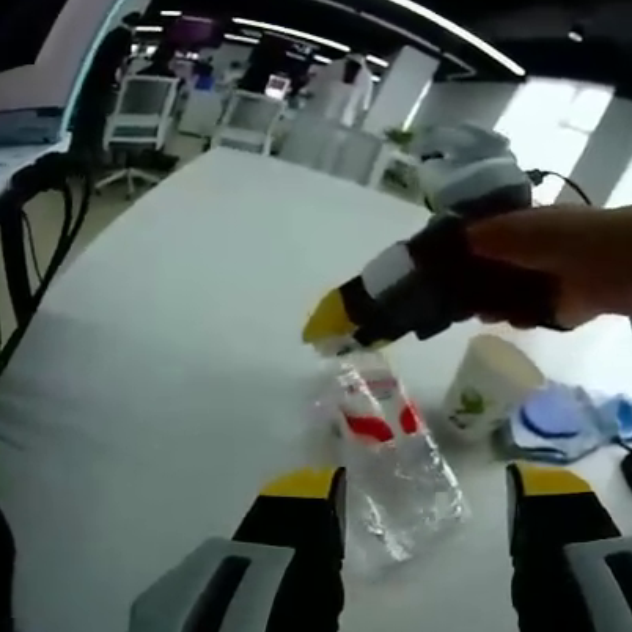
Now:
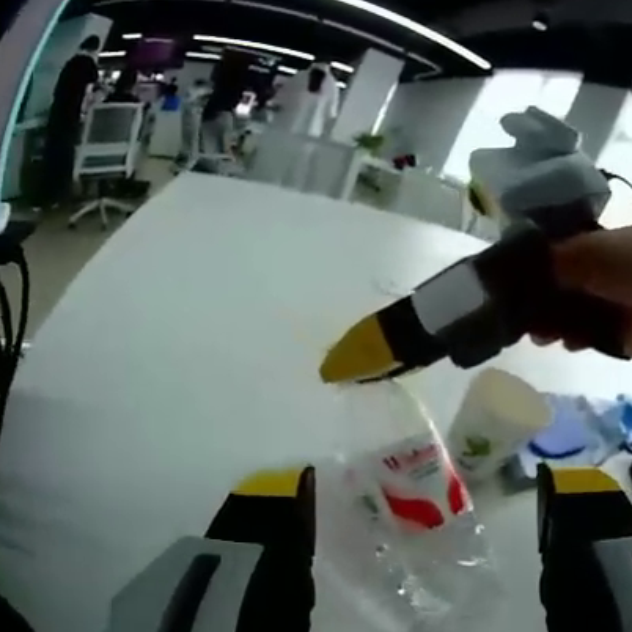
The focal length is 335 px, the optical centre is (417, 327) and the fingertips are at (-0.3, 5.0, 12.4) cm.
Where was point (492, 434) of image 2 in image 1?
[486, 389]
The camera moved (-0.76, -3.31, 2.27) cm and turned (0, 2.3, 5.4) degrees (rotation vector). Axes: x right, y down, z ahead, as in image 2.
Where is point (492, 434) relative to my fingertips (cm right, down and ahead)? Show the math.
In image 1: (486, 389)
Lens distortion: too large to triangulate
Estimated depth ≈ 23.0 cm
Right of the camera ≈ 5.5 cm
Down from the camera ≈ 7.8 cm
From the fingertips = (right, down, depth) - fingertips = (5.5, 7.8, 23.0) - (-0.3, 5.0, 12.4) = (5.8, 2.8, 10.6) cm
Between the fingers? no
